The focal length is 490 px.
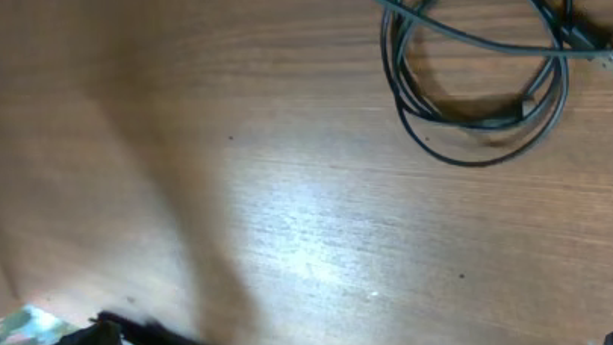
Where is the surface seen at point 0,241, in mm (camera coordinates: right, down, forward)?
(-541, 123, 943)

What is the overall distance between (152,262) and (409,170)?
390mm

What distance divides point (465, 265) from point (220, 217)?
248 mm

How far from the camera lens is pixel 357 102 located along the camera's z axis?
33.1 centimetres

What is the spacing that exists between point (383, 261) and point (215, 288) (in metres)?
0.23

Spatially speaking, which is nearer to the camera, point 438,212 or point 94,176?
point 438,212

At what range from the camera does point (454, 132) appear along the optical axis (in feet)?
0.96

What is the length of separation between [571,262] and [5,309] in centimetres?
106.0

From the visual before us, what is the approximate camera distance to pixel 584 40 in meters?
0.22

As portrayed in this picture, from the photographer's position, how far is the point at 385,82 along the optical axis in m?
0.31

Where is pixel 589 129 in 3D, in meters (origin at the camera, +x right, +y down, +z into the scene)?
(0.148, -0.023, 0.241)

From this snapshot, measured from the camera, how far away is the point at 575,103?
0.790 feet

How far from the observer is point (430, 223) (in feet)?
1.07

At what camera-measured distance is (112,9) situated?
18.54 inches

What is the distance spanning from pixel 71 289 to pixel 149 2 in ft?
1.80

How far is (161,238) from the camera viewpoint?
0.57 metres

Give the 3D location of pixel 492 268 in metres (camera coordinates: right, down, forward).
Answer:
(0.122, 0.063, 0.308)

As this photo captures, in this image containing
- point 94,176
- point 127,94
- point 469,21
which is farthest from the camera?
point 94,176

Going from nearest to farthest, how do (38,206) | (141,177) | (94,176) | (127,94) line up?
(127,94)
(141,177)
(94,176)
(38,206)

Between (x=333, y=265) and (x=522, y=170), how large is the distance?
18.4 cm

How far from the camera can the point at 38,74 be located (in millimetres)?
611

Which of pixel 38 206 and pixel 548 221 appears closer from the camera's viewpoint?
pixel 548 221
